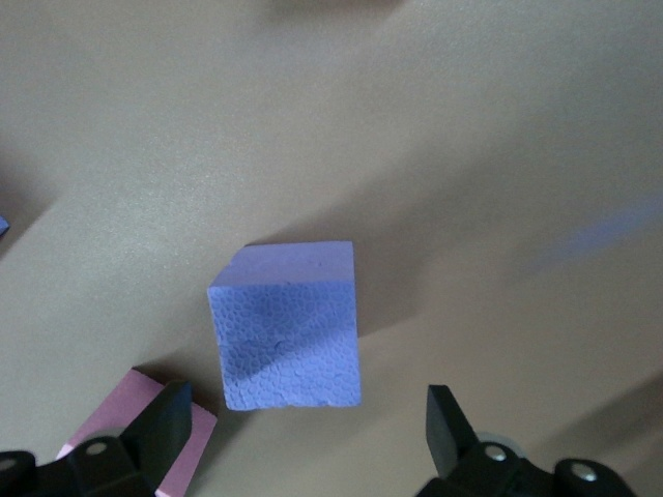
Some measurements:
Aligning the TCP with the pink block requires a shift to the left.
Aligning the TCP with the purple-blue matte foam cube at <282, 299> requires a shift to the left.
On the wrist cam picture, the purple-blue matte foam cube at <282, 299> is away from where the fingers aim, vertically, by 4.4 cm up.
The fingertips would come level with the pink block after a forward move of 4.4 cm.
